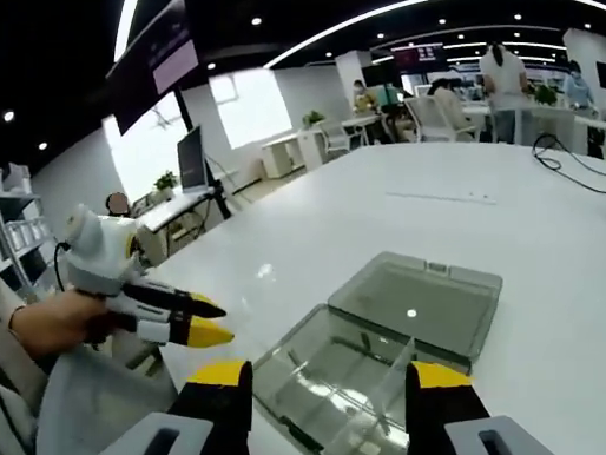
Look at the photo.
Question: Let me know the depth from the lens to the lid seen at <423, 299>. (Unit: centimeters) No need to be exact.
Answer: 23 centimeters

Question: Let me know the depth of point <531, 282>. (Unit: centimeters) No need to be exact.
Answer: 20 centimeters

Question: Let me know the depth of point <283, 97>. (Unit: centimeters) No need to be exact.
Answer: 501 centimeters

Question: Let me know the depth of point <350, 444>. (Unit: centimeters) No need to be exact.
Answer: 14 centimeters

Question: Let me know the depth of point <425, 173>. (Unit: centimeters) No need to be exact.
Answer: 62 centimeters

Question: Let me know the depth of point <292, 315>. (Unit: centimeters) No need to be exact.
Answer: 31 centimeters

